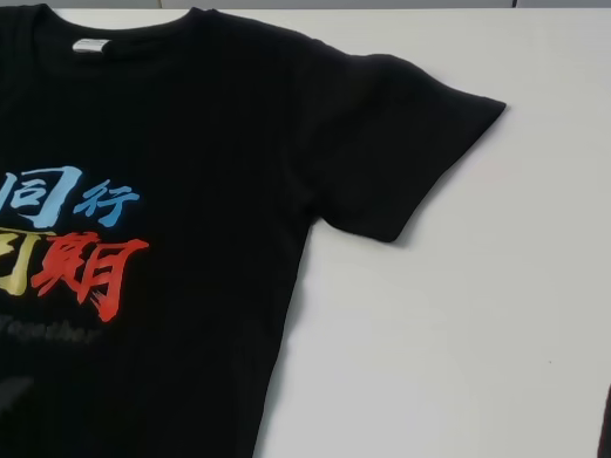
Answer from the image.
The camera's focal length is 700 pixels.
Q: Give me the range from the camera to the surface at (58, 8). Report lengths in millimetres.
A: About 695 mm.
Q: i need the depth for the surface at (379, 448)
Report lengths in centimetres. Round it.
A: Roughly 38 cm.
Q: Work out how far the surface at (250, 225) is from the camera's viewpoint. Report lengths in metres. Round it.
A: It's about 0.49 m away.
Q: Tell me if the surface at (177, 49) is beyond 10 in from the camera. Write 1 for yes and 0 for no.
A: 1
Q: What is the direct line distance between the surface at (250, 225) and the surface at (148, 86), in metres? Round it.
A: I'd say 0.19 m.
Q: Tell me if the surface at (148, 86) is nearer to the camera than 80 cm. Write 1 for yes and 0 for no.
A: 1
